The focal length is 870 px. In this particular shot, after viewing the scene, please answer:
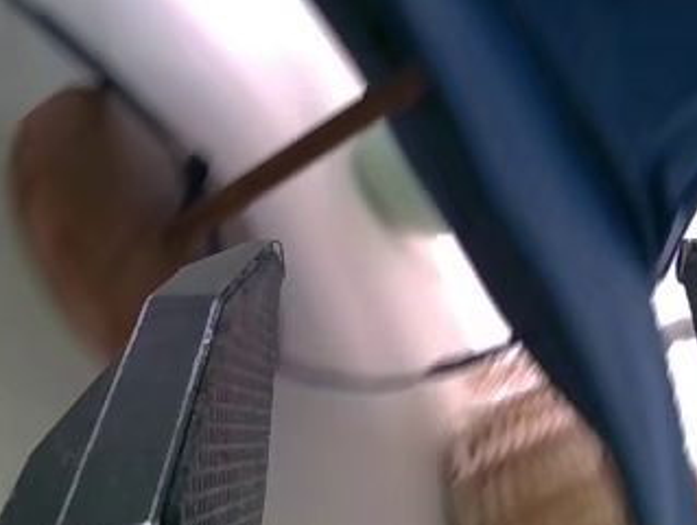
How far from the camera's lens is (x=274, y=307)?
104mm

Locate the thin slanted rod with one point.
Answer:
[302, 152]

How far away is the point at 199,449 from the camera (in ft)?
0.223

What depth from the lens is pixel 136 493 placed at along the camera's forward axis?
0.061 m

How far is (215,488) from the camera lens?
72 mm

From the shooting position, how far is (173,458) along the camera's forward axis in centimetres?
6.3

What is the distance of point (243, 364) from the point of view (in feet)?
0.271

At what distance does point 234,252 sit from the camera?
3.77 inches
